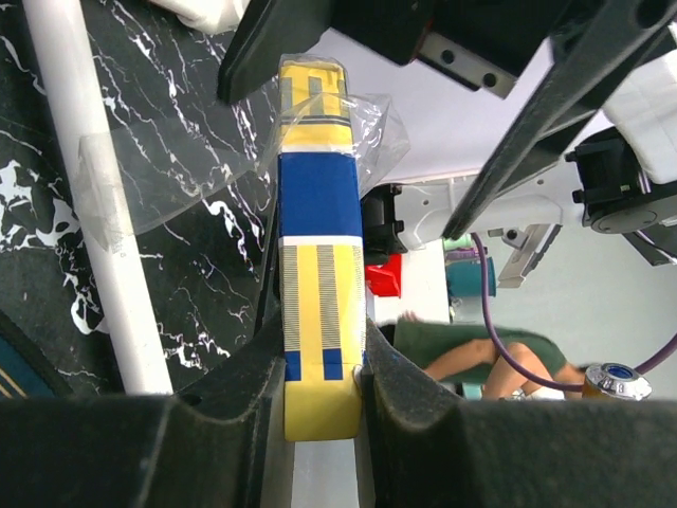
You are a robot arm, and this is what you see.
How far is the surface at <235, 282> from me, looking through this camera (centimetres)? 43.6 cm.
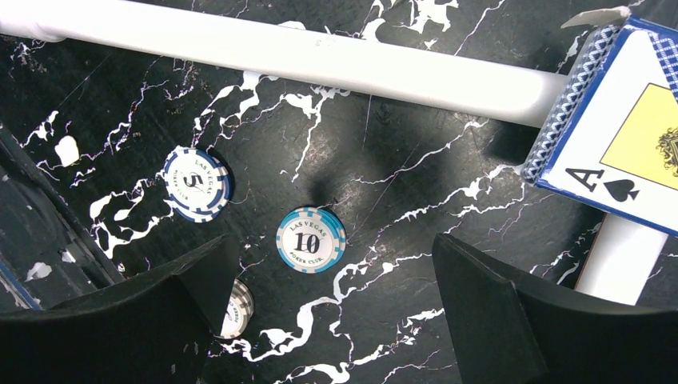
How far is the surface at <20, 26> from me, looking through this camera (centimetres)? 19.0 cm.
